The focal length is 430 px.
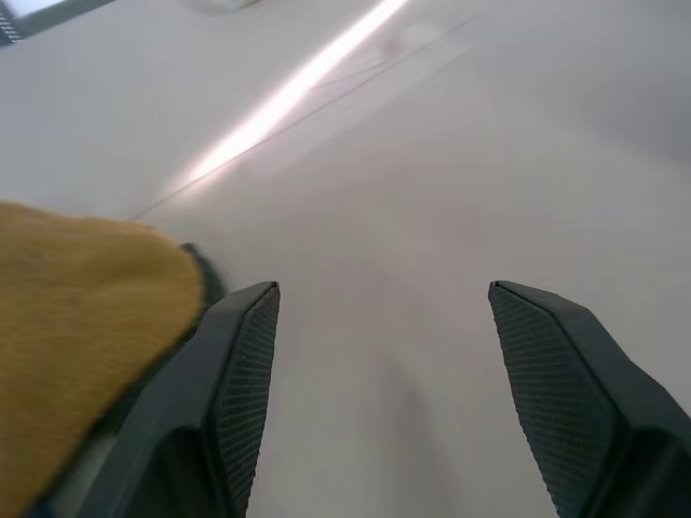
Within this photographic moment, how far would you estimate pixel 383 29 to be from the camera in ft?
1.089

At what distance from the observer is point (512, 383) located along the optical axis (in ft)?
0.303

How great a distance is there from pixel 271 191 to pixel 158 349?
4.27 inches

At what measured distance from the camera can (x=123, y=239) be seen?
161 mm

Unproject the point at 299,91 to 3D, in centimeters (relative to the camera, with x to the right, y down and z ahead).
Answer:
(-3.2, -11.7, 29.2)

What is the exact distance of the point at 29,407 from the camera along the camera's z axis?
4.93 inches

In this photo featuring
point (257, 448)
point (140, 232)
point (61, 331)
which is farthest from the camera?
point (140, 232)

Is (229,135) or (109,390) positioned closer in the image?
(109,390)

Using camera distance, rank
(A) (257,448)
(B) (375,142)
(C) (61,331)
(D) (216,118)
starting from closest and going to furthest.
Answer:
(A) (257,448) < (C) (61,331) < (B) (375,142) < (D) (216,118)

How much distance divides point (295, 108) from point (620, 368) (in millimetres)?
255

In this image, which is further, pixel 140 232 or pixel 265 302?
pixel 140 232

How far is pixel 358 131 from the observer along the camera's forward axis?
0.249 m

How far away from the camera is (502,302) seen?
9.9 cm

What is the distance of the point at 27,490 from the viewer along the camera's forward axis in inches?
4.87

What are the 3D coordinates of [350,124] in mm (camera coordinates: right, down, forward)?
(3, -82, 255)

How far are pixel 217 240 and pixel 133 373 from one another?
8.3cm

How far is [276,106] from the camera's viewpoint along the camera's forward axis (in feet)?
0.928

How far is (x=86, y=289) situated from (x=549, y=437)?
5.68 inches

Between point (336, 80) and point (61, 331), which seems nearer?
point (61, 331)

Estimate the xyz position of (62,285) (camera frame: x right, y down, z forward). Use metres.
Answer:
(-0.095, 0.008, 0.141)

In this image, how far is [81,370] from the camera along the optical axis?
13.4 centimetres

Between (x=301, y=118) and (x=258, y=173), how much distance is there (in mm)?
56

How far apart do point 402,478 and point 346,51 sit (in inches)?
11.69
